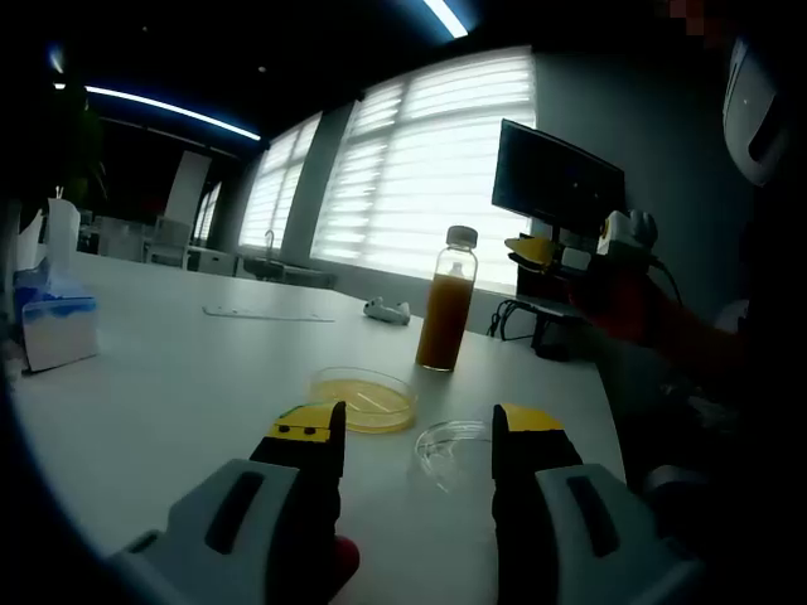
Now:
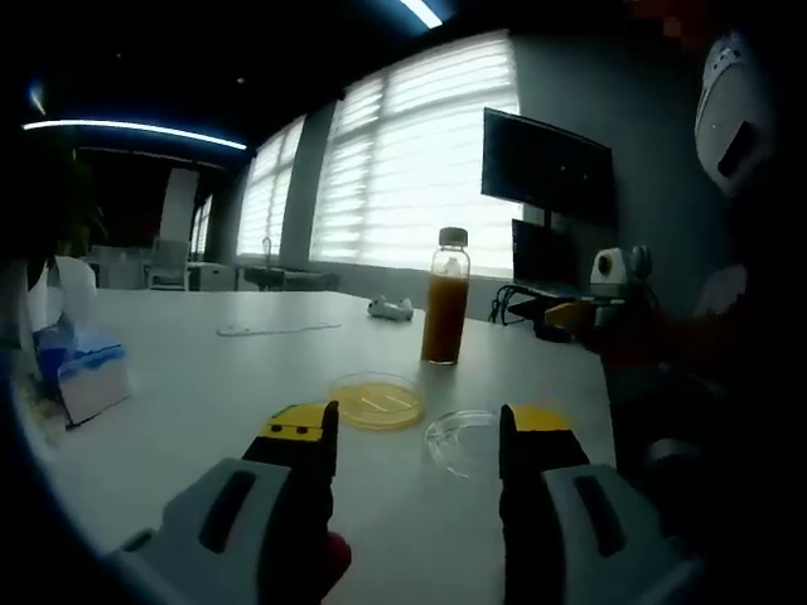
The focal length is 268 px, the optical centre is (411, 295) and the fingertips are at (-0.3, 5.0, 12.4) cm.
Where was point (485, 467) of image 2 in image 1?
[477, 483]
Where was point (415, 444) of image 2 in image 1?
[404, 450]
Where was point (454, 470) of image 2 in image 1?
[444, 487]
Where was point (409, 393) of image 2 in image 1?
[400, 397]
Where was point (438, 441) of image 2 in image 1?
[429, 452]
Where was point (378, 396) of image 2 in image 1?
[368, 396]
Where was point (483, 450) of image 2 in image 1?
[477, 465]
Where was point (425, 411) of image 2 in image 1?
[417, 417]
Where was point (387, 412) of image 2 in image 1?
[376, 414]
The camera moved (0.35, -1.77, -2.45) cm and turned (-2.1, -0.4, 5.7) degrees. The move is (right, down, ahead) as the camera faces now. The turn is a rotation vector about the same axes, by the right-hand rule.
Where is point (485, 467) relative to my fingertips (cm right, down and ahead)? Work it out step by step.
In image 1: (477, 483)
Lens distortion: too large to triangulate
Depth by eye ≈ 18.0 cm
Right of the camera ≈ 6.1 cm
Down from the camera ≈ 14.1 cm
Offset = (right, down, depth) − fingertips = (6.1, 14.1, 18.0) − (-0.3, 5.0, 12.4) = (6.4, 9.1, 5.6) cm
Between the fingers? no
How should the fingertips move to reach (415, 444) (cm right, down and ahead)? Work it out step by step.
In image 1: (404, 450)
Lens distortion: too large to triangulate
Depth by eye ≈ 21.4 cm
Right of the camera ≈ 0.4 cm
Down from the camera ≈ 13.4 cm
Offset = (right, down, depth) − fingertips = (0.4, 13.4, 21.4) − (-0.3, 5.0, 12.4) = (0.7, 8.4, 9.0) cm
Between the fingers? no
